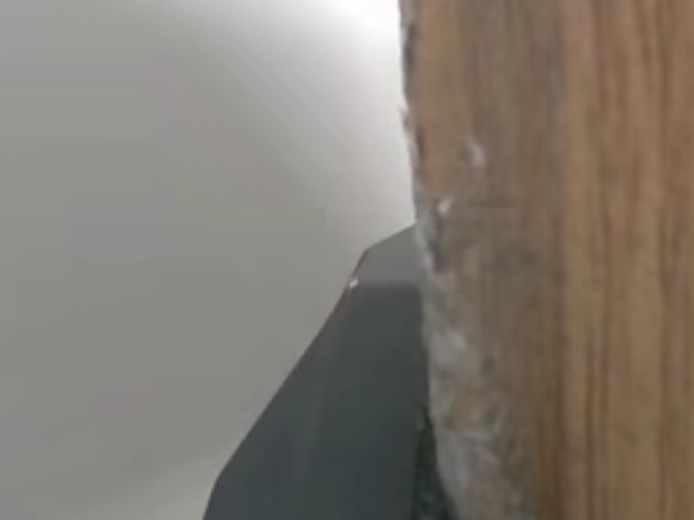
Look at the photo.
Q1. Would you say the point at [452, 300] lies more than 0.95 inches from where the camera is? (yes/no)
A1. Yes.

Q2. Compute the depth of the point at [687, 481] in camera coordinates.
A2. Looks like 2.3 inches.

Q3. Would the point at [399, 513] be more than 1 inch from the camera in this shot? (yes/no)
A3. Yes.

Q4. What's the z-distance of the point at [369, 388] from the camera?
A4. I'd say 2.8 inches.

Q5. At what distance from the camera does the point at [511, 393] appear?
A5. About 2.3 inches.

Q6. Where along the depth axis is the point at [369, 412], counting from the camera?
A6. That's 2.8 inches.

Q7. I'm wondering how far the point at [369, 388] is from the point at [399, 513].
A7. Around 0.4 inches, point to point.

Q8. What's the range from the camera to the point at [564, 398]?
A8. About 2.3 inches from the camera.

